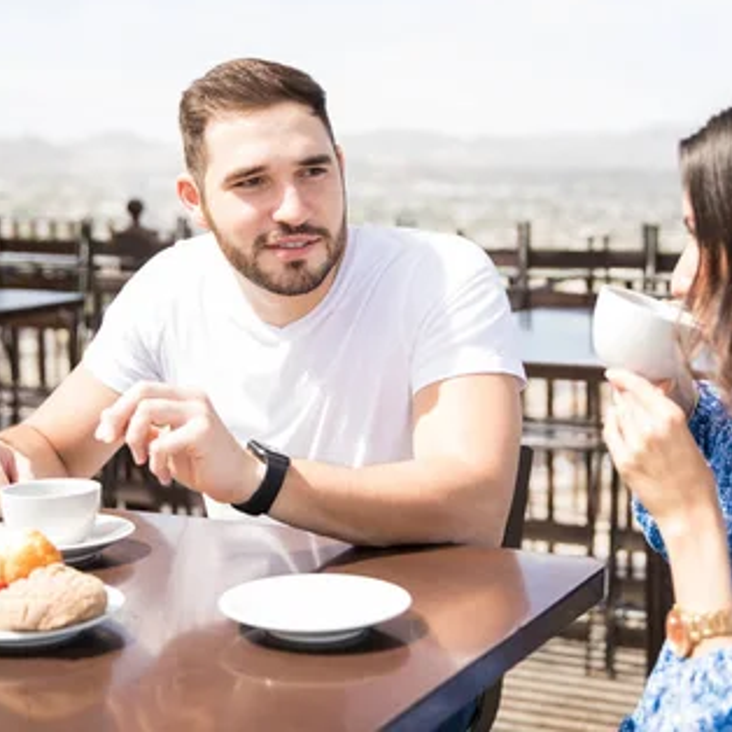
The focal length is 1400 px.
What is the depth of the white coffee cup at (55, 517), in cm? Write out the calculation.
Edges: (0, 506), (101, 506)
Actual span ≈ 10.9 cm
Apparent span = 101 - 0 = 101 px
Distance from the camera = focal length · actual span / apparent span = 1400 · 10.9 / 101 = 151.1 cm
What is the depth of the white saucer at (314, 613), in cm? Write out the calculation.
Edges: (217, 606), (411, 606)
Actual span ≈ 18.3 cm
Apparent span = 411 - 217 = 194 px
Distance from the camera = focal length · actual span / apparent span = 1400 · 18.3 / 194 = 132.1 cm
